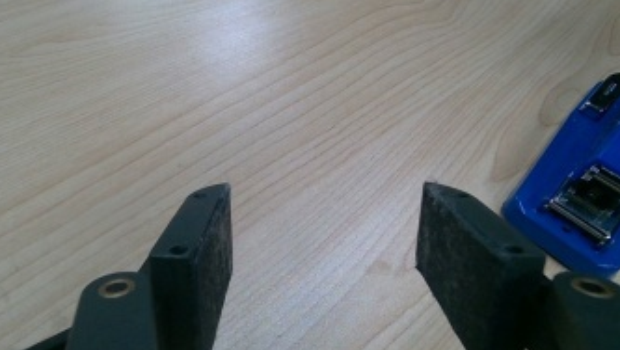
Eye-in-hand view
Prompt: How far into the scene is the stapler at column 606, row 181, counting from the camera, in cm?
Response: Maybe 17 centimeters.

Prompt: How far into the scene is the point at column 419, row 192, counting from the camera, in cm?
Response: Maybe 19 centimeters.

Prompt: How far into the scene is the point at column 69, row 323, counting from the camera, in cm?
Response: Maybe 14 centimeters.

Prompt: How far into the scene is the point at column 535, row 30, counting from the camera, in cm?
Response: Maybe 29 centimeters.

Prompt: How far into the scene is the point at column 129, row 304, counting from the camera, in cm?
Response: Maybe 6 centimeters.

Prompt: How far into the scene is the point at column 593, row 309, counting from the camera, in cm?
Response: Maybe 6 centimeters.

